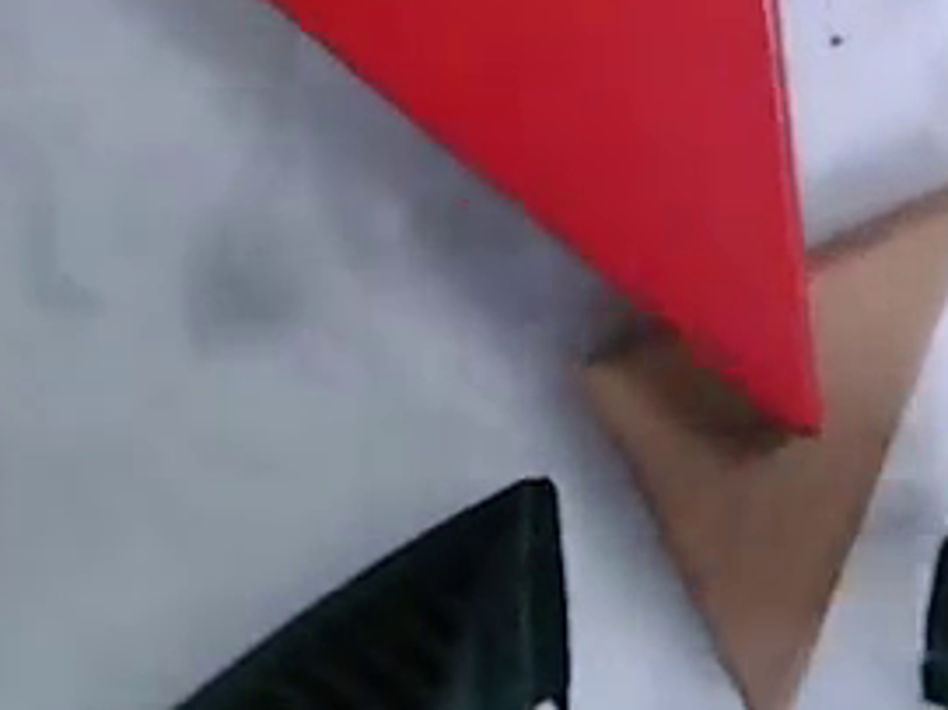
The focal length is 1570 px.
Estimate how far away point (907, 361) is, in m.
0.128
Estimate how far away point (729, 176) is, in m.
0.120
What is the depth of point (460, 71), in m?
0.119
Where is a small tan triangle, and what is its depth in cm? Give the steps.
Location: (785, 477)
Edge pixels: (595, 353), (883, 464)
Span in the image = √((883 - 595)² + (464 - 353)²) = 309 px
Physical span ≈ 2.5 cm
Depth = focal length · physical span / span in the image = 1570 · 2.5 / 309 = 12.7 cm
